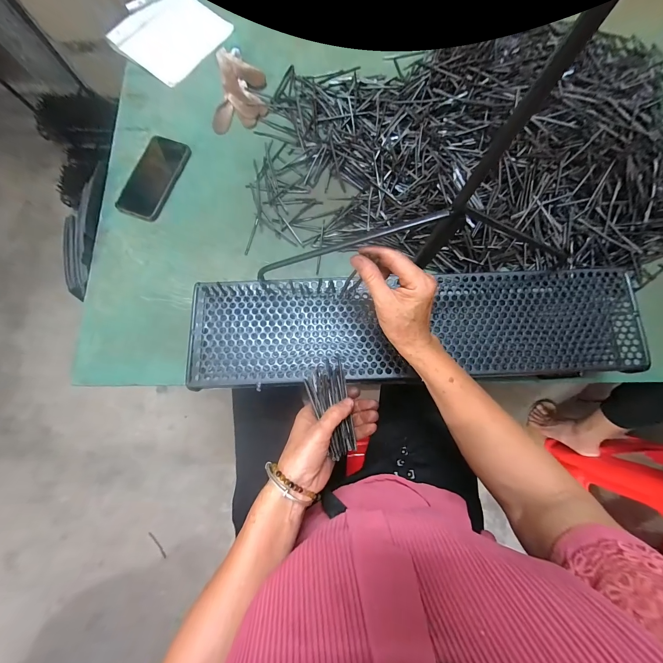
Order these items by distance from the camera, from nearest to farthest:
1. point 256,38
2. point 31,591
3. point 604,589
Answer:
point 604,589 → point 256,38 → point 31,591

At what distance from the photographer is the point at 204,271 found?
48.7 centimetres

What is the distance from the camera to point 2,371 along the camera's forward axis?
3.286 ft

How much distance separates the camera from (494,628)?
18.0cm

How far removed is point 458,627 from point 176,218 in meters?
0.63

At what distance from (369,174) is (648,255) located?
520mm

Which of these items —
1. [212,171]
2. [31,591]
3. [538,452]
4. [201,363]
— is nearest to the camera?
[538,452]

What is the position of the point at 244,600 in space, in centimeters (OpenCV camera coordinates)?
(-8.3, 25.5, 26.9)

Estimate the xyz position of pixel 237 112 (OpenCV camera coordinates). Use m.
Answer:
(-0.185, -0.431, 0.558)

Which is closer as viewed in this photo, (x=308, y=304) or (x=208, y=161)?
(x=308, y=304)

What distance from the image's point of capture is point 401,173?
49.9 cm

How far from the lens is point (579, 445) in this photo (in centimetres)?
87.3

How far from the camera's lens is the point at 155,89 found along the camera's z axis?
573mm

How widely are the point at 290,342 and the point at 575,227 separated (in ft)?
1.67

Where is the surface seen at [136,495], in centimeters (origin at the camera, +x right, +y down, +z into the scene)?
(-65.1, 54.7, 94.4)

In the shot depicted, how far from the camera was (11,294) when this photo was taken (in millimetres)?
1116

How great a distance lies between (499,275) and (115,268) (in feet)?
2.00

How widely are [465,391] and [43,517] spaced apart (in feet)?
4.67

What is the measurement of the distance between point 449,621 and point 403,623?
0.099 ft

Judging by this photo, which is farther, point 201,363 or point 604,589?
point 201,363

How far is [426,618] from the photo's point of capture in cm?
19.1

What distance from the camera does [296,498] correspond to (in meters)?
0.29

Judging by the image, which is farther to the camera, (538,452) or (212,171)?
(212,171)
